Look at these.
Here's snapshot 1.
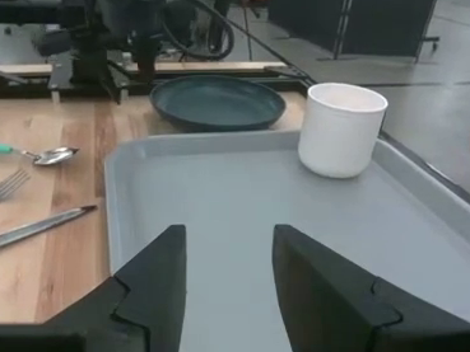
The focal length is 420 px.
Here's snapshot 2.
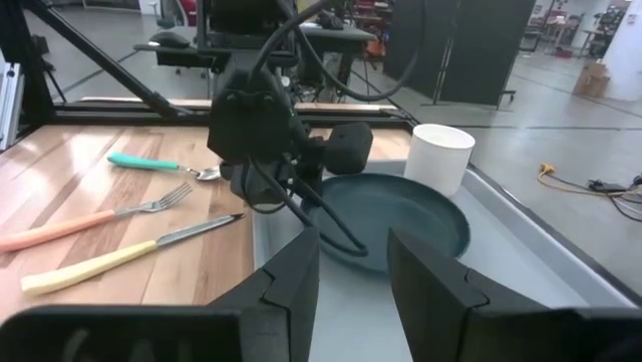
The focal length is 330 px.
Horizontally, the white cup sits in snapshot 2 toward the right.
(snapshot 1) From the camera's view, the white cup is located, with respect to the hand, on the right.
